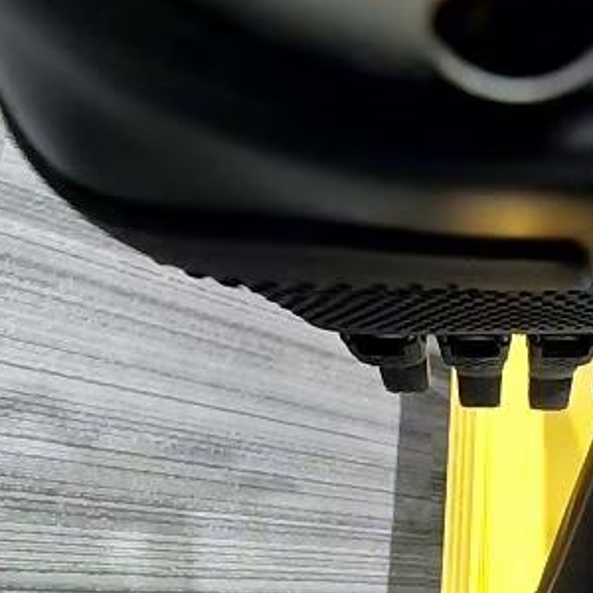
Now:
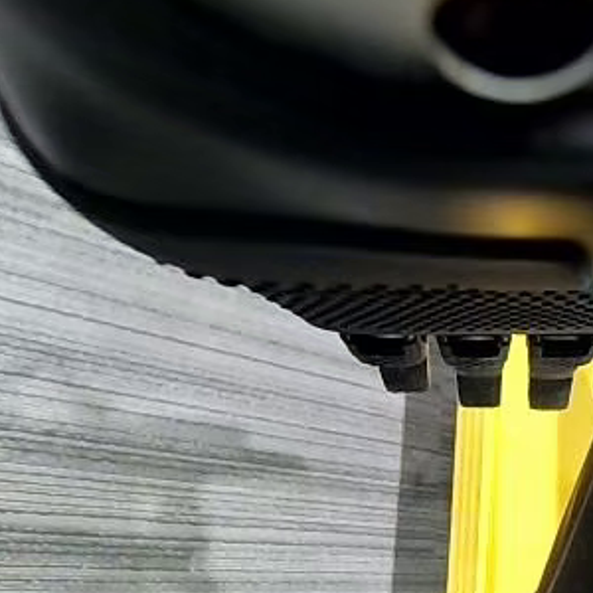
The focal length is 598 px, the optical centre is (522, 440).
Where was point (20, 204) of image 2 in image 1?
[26, 273]
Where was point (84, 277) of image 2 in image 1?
[86, 341]
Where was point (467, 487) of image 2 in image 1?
[457, 536]
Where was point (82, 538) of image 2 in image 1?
out of view
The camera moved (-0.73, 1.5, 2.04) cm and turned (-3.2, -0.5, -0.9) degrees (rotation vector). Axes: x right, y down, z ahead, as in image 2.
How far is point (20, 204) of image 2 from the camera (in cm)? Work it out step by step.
Match in image 1: (26, 273)
Lens distortion: small
With the camera's turn undone = (26, 273) rotated by (3.2, 0.5, 0.9) degrees = (29, 230)
Shift in y = 230 − 204 = 26 px
Pixels from centre = 230 − 440 = -210 px
Depth = (focal length × move down − pixels from centre × move ahead) / shift = (598 × 1.5 − (-210) × 2.04) / 26 = (897 − (-428.4)) / 26 = 1325.4 / 26 = 51.0 cm
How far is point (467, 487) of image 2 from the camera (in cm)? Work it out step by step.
Match in image 1: (457, 536)
Lens distortion: small
With the camera's turn undone = (457, 536) rotated by (3.2, 0.5, 0.9) degrees = (462, 501)
Shift in y = 501 − 487 = 14 px
Pixels from centre = 501 − 440 = 61 px
Depth = (focal length × move down − pixels from centre × move ahead) / shift = (598 × 1.5 − 61 × 2.04) / 14 = (897 − 124.44) / 14 = 772.56 / 14 = 55.2 cm
